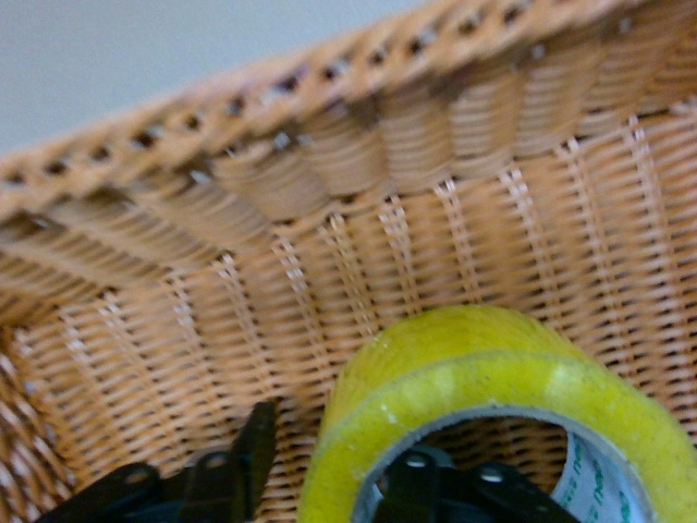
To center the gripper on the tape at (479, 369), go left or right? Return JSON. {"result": "right"}
